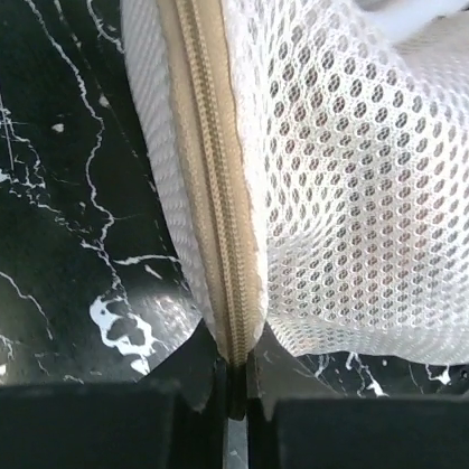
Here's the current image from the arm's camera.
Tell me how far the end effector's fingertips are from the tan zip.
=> about 9.4 centimetres
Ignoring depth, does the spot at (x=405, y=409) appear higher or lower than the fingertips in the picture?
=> lower
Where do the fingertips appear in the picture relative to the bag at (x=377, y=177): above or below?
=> below
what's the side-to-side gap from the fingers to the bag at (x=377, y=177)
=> right 4.0 centimetres
